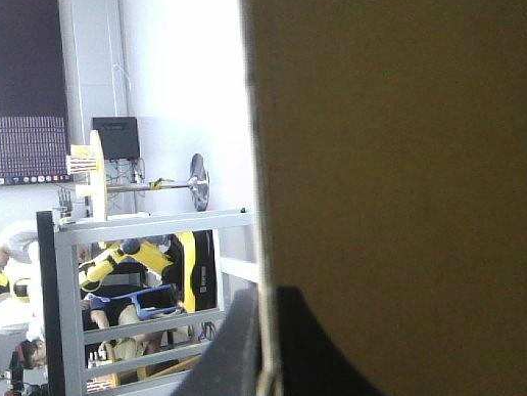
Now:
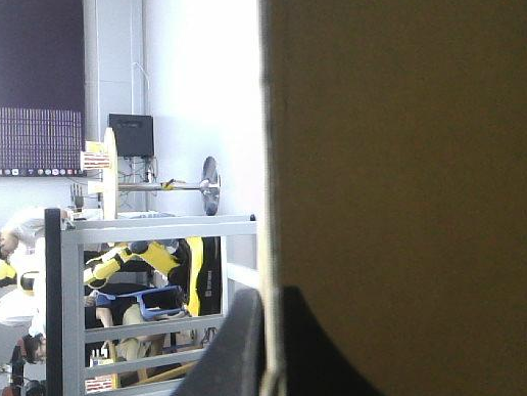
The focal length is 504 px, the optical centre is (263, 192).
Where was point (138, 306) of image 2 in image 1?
[133, 307]
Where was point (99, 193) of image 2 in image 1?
[87, 197]
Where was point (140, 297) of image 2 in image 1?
[135, 298]
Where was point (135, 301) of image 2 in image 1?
[130, 302]
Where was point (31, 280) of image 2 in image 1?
[24, 287]
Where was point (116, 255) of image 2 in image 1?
[109, 257]
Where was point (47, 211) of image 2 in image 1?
[39, 213]
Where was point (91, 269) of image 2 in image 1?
[84, 272]
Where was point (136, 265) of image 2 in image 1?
[128, 267]
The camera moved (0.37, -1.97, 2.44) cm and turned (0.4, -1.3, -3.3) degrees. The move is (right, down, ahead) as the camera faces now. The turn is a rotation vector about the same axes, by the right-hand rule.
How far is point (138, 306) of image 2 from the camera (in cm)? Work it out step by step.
Match in image 1: (133, 307)
Lens distortion: small
With the camera's turn undone = (133, 307) rotated by (-0.4, 1.3, 3.3) degrees = (138, 303)
Parallax in y = 303 - 306 = -3 px, too small to triangulate
Depth ≈ 356.6 cm
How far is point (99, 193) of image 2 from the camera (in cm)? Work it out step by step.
Match in image 1: (87, 197)
Lens distortion: small
With the camera's turn undone = (87, 197) rotated by (-0.4, 1.3, 3.3) degrees = (100, 191)
Parallax in y = 191 - 193 = -2 px, too small to triangulate
Depth ≈ 350.5 cm
